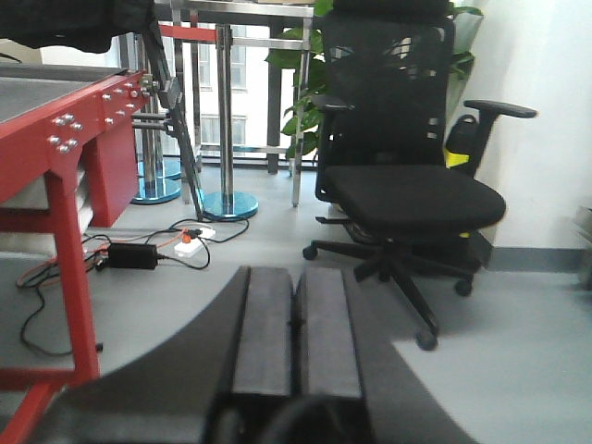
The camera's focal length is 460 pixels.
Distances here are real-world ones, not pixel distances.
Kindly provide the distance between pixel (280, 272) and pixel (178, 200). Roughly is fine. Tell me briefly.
About 2.3 m apart.
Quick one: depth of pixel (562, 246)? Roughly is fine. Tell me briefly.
1.8 m, roughly.
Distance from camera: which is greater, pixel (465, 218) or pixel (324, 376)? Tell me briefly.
Pixel (465, 218), I'd say.
